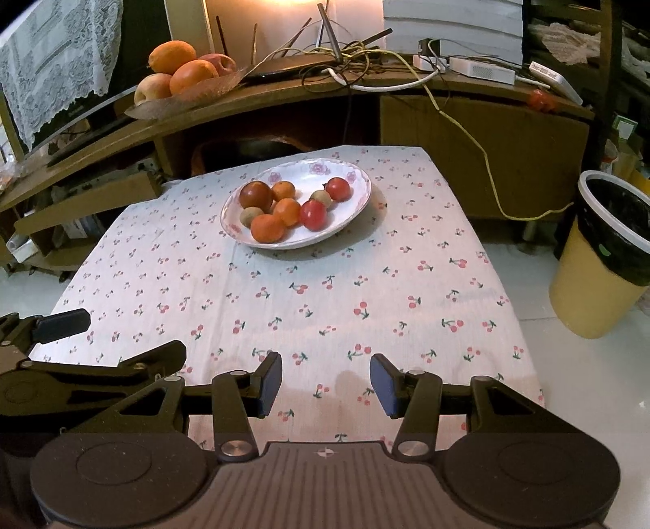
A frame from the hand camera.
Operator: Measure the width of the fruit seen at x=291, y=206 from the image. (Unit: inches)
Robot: 1.3 in or so.
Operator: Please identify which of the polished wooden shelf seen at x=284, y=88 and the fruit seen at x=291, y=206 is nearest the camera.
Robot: The fruit is nearer the lens.
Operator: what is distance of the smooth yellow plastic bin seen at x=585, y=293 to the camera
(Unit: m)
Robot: It's about 0.412 m away.
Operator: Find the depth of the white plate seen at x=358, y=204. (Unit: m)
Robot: The depth is 0.323 m.
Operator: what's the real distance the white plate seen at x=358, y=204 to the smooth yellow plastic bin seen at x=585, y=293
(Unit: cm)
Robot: It comes to 47.2 cm.
